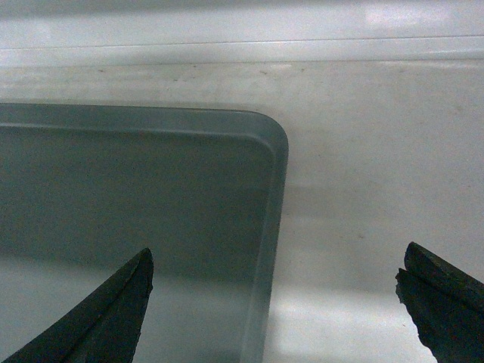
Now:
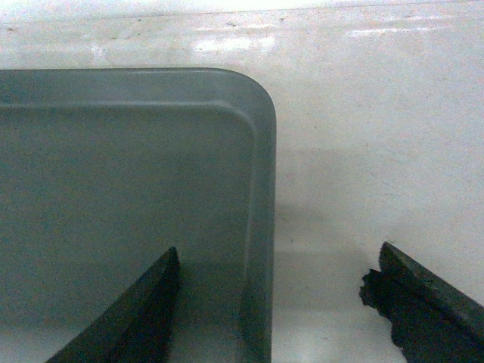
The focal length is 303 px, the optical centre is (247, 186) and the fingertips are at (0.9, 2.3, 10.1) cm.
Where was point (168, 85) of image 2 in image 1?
[215, 121]
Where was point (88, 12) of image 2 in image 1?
[158, 59]
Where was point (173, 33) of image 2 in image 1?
[219, 78]
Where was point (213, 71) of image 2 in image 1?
[247, 114]
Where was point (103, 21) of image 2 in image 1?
[168, 66]
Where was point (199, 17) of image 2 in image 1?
[239, 66]
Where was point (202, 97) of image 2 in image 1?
[238, 130]
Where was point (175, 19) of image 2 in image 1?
[221, 66]
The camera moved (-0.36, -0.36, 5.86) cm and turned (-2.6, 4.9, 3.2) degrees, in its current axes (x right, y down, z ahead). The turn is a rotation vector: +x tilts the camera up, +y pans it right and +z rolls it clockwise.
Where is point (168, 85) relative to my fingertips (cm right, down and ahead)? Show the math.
Same point in image 1: (215, 121)
Lens distortion: small
Without the rotation = (215, 121) rotated by (2.6, -4.9, -3.2) degrees = (184, 108)
Disparity in y = 108 - 85 = 23 px
Pixels from centre = 108 - 186 = -78 px
Depth = (focal length × move down - pixels from centre × move ahead) / disparity = (303 × (-0.36) - (-78) × 5.86) / 23 = (-109.08 - (-457.08)) / 23 = 348 / 23 = 15.1 cm
Right of the camera = (x - centre x) × depth / focal length = (168 - 247) × 15.1 / 303 = -3.9 cm
Down from the camera = (y - centre y) × depth / focal length = (85 - 186) × 15.1 / 303 = -5.0 cm
Offset = (right, down, depth) - fingertips = (-3.9, -5.0, 15.1) - (0.9, 2.3, 10.1) = (-4.8, -7.3, 5.0) cm
If I closed now, would that point be between the fingertips? no
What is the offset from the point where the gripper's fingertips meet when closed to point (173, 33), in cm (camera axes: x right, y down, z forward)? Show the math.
Same point in image 1: (219, 78)
Lens distortion: small
Without the rotation = (219, 78) rotated by (2.6, -4.9, -3.2) degrees = (185, 63)
Disparity in y = 63 - 33 = 30 px
Pixels from centre = 63 - 186 = -123 px
Depth = (focal length × move down - pixels from centre × move ahead) / disparity = (303 × (-0.36) - (-123) × 5.86) / 30 = (-109.08 - (-720.78)) / 30 = 611.7 / 30 = 20.4 cm
Right of the camera = (x - centre x) × depth / focal length = (173 - 247) × 20.4 / 303 = -5.0 cm
Down from the camera = (y - centre y) × depth / focal length = (33 - 186) × 20.4 / 303 = -10.3 cm
Offset = (right, down, depth) - fingertips = (-5.0, -10.3, 20.4) - (0.9, 2.3, 10.1) = (-5.9, -12.6, 10.3) cm
If I closed now, would that point be between the fingertips? no
